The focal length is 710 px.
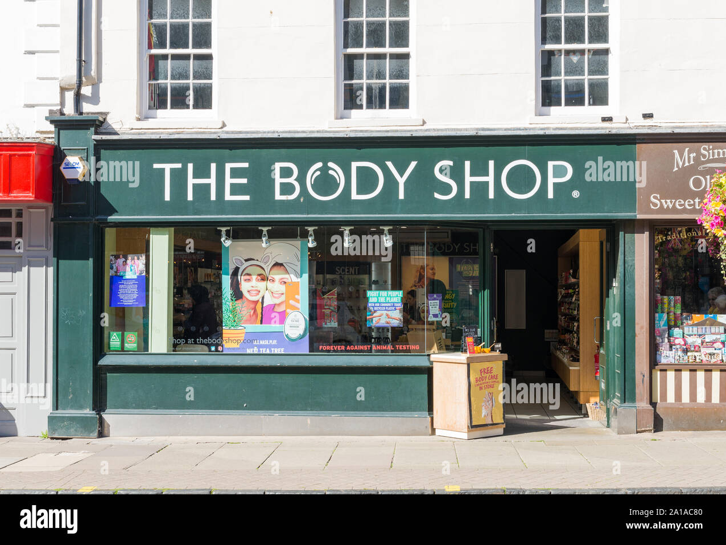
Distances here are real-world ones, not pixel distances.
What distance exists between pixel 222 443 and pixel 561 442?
14.8 feet

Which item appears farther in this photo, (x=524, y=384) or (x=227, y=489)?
(x=524, y=384)

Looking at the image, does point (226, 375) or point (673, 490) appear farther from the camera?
point (226, 375)

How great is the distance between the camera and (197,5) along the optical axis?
10440mm

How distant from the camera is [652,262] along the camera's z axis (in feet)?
32.4

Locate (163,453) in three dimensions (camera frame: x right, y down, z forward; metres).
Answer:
(-2.50, 2.27, 8.92)

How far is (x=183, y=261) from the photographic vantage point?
10.3 metres

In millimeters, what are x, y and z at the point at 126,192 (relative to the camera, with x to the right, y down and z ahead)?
(-3355, -1130, 10086)

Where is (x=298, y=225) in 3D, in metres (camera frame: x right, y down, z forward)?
(-0.92, -0.67, 10.15)

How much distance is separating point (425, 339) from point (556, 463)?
2.68m

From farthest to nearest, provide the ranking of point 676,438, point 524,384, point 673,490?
point 524,384 > point 676,438 > point 673,490

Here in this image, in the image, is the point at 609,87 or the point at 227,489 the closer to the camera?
the point at 227,489

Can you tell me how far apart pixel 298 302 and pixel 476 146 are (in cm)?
335

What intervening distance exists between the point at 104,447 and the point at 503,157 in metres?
6.65

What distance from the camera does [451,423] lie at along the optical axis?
967cm

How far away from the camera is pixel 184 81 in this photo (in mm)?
10423

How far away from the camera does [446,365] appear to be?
9737 millimetres

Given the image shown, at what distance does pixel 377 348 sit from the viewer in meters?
10.2

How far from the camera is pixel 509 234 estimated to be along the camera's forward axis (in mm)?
16070

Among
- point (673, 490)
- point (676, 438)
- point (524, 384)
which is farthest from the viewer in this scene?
point (524, 384)

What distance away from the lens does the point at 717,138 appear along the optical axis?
9.68 m

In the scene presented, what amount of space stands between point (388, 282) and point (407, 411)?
5.99 ft
